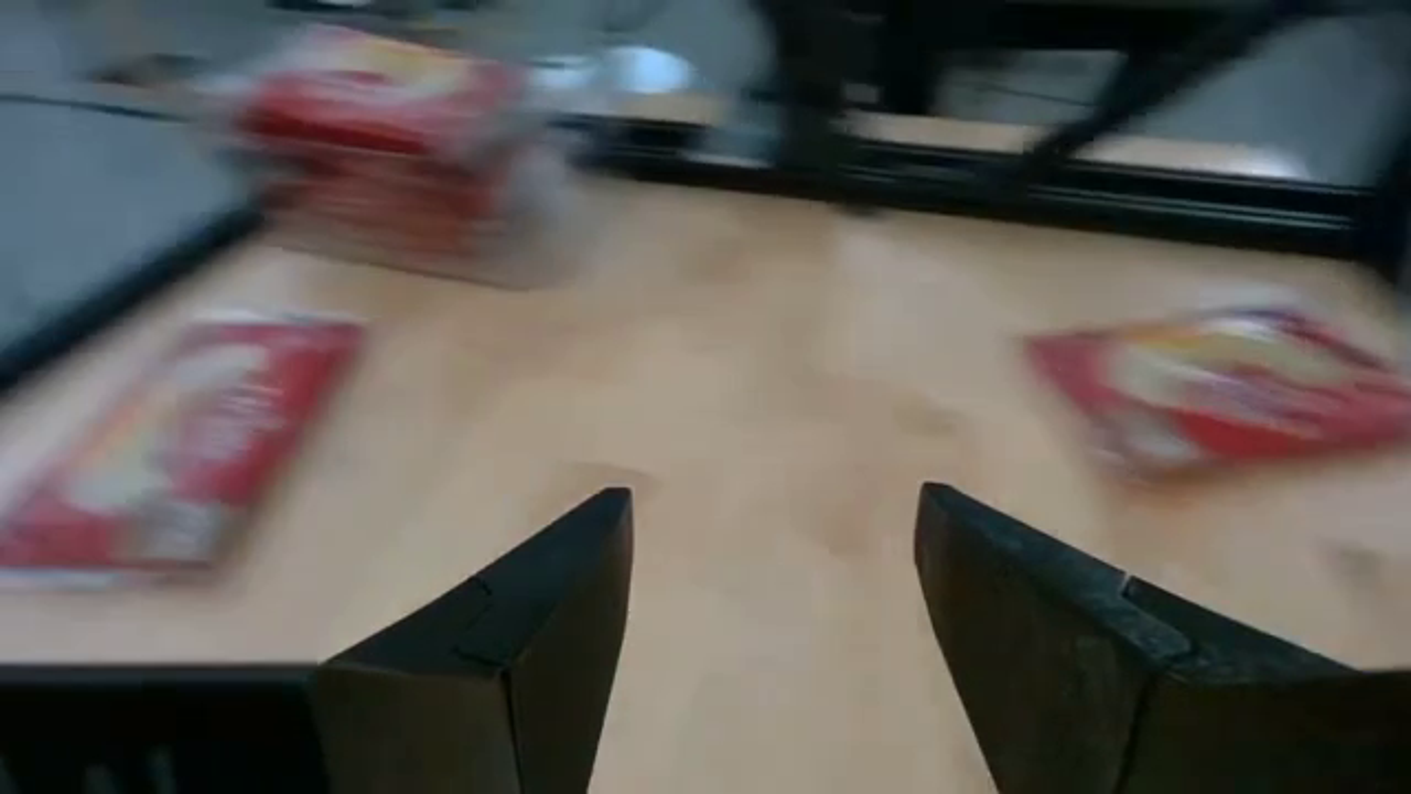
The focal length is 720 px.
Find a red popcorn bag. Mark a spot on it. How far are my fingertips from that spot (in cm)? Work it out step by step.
Where the fingertips would meet: at (777, 529), depth ≈ 11.0 cm
Red popcorn bag: at (135, 506), depth ≈ 31.8 cm
Forward = object depth - fingertip depth = 31.8 - 11.0 = 20.8 cm
Right of the fingertips ≈ -26.9 cm
Down from the fingertips ≈ 2.7 cm
Straight-line distance = √(forward² + right² + down²) = √(20.8² + (-26.9)² + 2.7²) = 34.1 cm
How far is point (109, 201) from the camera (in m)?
2.02
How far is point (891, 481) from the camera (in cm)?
32.0
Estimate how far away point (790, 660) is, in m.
0.26
